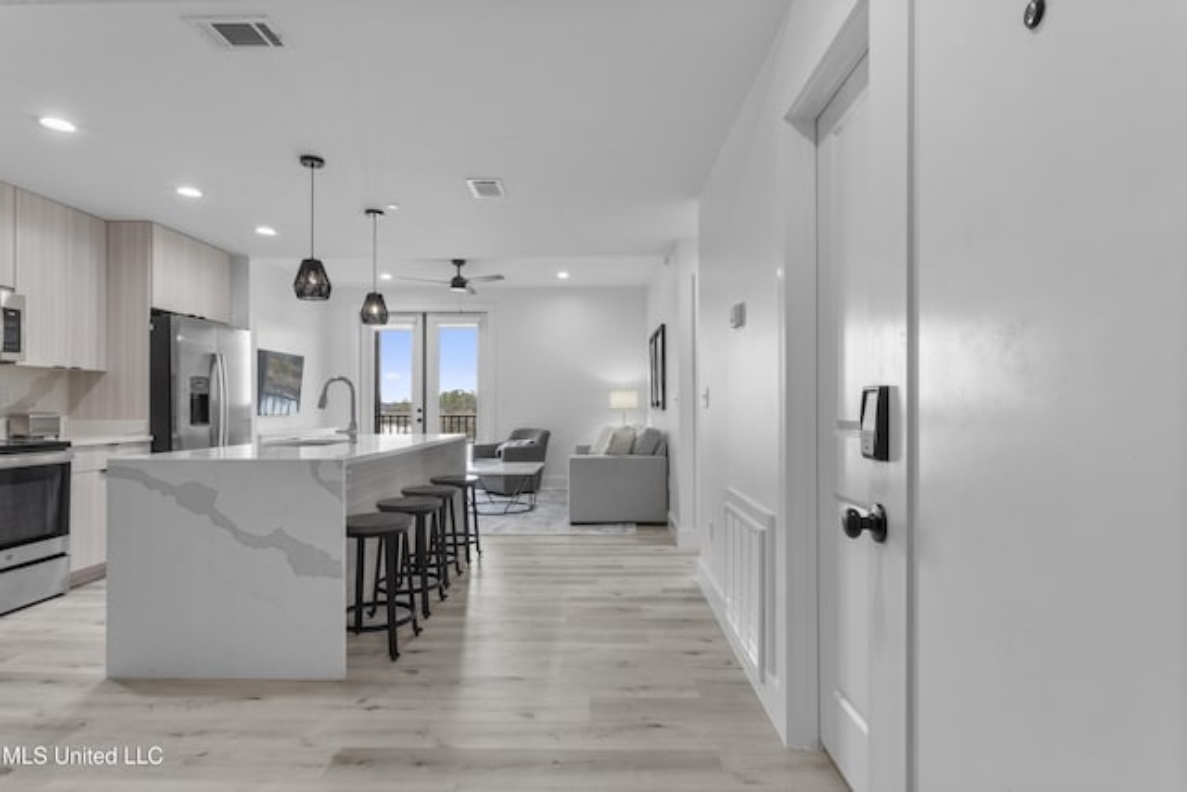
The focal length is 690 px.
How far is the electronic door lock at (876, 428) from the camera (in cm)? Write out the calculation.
Endpoints: (876, 385), (875, 461)
Physical span ≈ 16.1 cm
Span in the image = √((876 - 875)² + (461 - 385)²) = 76 px
Distance = focal length × physical span / span in the image = 690 × 16.1 / 76 = 146.2 cm
